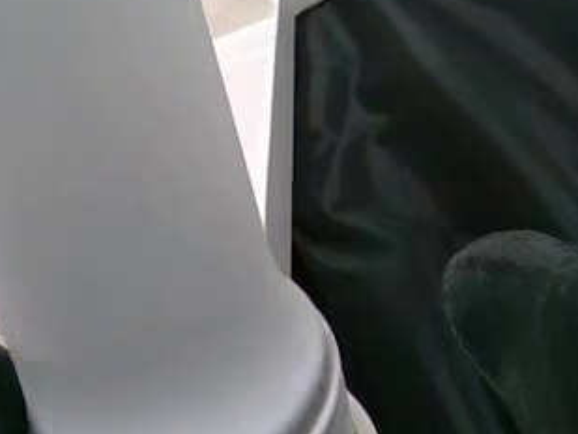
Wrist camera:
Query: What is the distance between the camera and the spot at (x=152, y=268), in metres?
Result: 0.074 m
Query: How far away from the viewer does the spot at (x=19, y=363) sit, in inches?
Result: 3.3 in
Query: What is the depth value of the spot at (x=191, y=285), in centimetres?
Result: 7.7 cm
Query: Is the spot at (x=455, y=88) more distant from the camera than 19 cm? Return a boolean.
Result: true
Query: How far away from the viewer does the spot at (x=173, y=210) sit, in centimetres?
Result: 7.3 cm
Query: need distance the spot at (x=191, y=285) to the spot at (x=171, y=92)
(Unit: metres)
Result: 0.020 m
